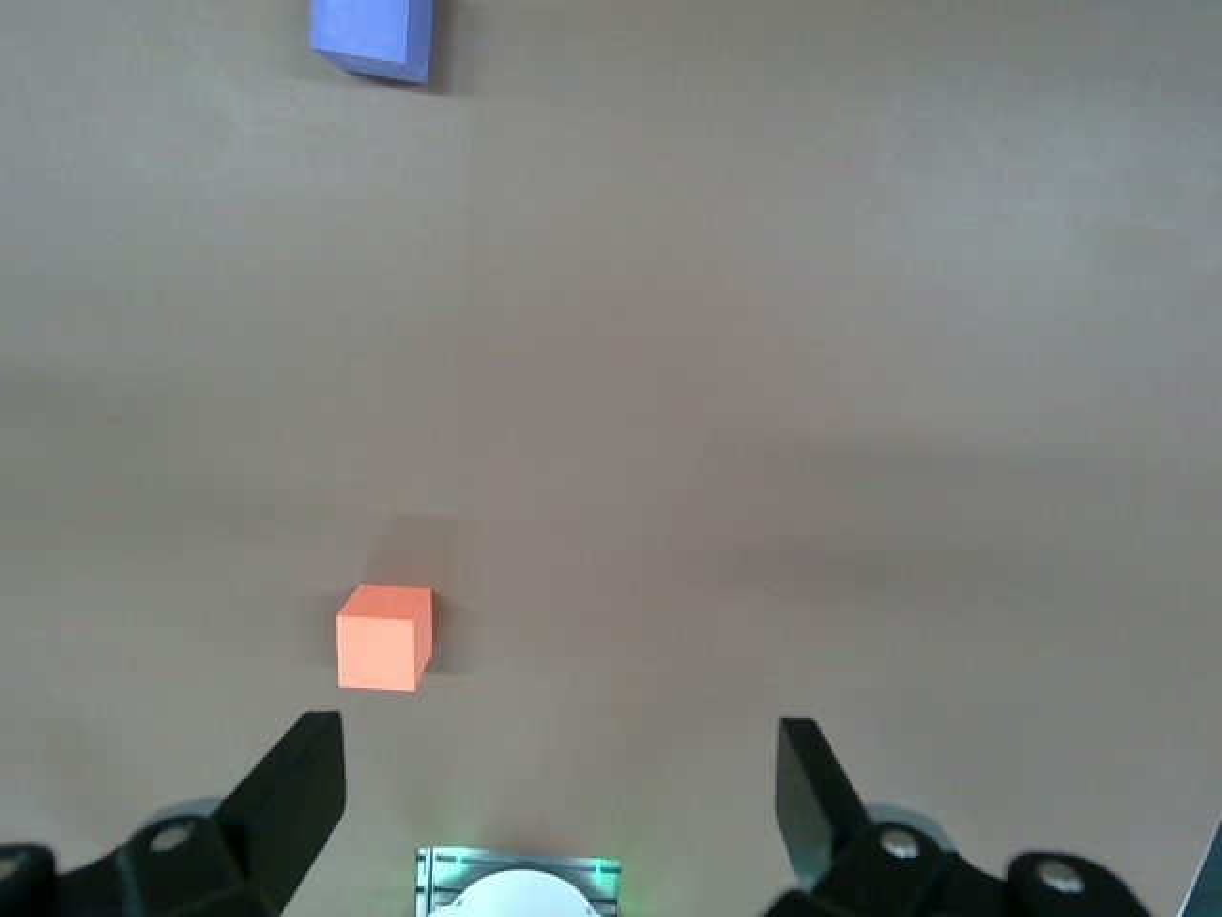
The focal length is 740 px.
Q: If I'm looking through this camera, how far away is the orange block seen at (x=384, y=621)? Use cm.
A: 57.0 cm
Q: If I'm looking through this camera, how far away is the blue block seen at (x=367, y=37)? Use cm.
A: 45.2 cm
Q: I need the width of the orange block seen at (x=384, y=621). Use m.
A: 0.073 m
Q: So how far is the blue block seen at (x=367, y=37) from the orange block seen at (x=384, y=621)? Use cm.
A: 40.4 cm
